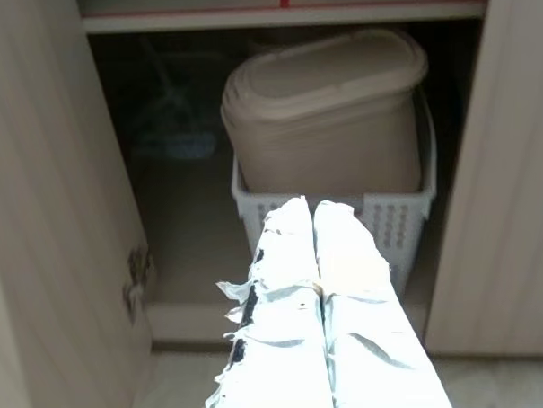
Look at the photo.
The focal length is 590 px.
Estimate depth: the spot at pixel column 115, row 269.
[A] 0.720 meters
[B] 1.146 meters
[A] 0.720 meters
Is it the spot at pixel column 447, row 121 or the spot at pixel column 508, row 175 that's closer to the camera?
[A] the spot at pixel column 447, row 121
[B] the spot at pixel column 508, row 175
[B] the spot at pixel column 508, row 175
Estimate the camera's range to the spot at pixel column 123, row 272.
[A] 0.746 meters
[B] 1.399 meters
[A] 0.746 meters
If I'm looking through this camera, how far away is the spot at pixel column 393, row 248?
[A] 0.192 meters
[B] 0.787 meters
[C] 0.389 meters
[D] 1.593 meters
[B] 0.787 meters
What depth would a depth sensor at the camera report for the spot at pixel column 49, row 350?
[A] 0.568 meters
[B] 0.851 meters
[A] 0.568 meters
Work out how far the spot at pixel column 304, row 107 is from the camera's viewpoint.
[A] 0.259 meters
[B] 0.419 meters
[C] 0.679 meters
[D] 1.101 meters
[C] 0.679 meters
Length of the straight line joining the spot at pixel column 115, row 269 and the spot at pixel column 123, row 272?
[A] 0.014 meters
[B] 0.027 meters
[B] 0.027 meters
